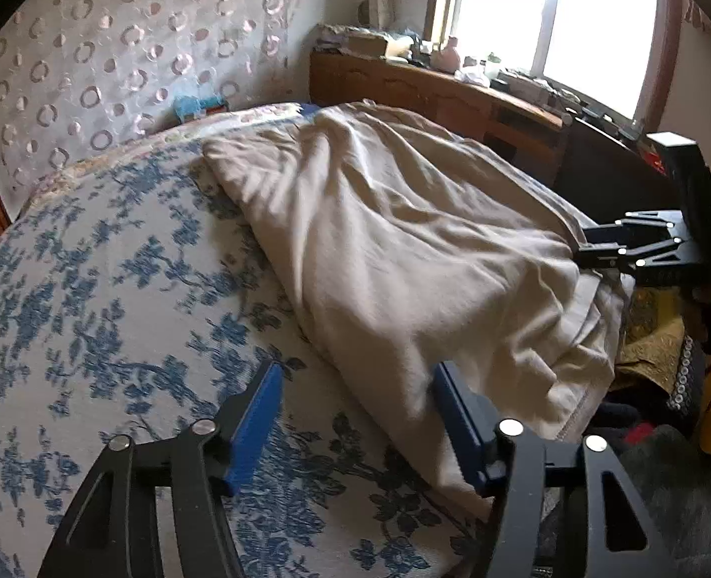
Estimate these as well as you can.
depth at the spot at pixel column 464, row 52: 129 cm
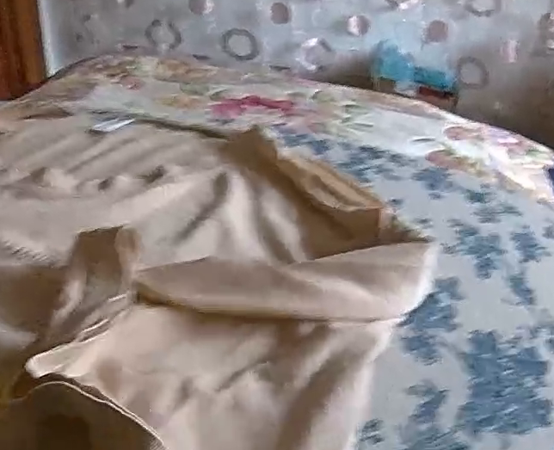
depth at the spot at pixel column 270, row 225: 31 cm
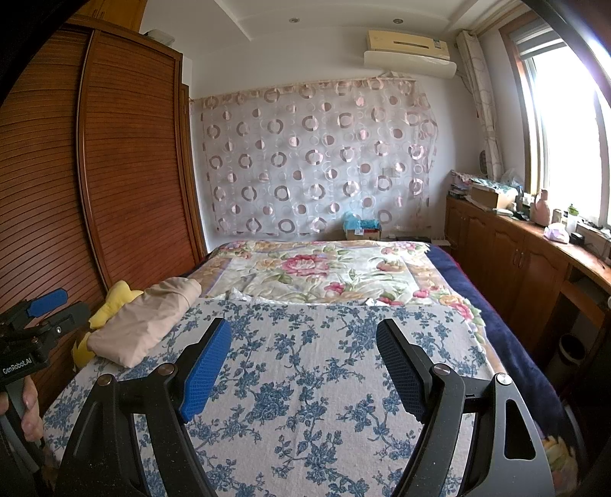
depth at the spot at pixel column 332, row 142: 185 cm
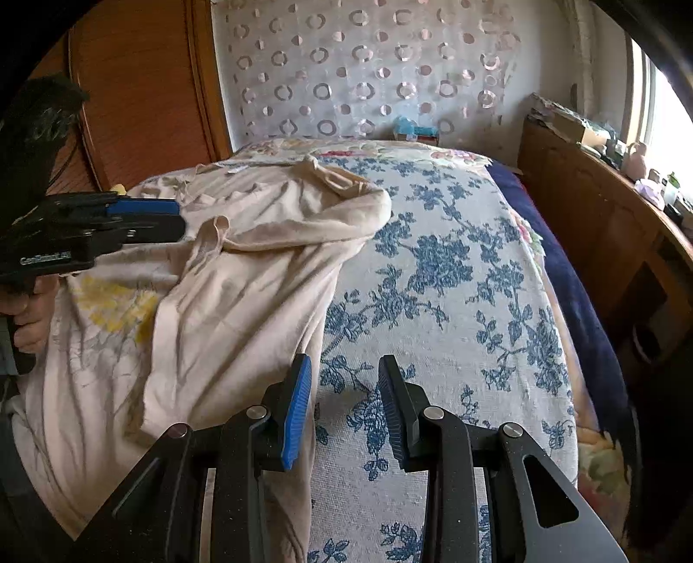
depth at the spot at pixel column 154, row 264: 22 cm
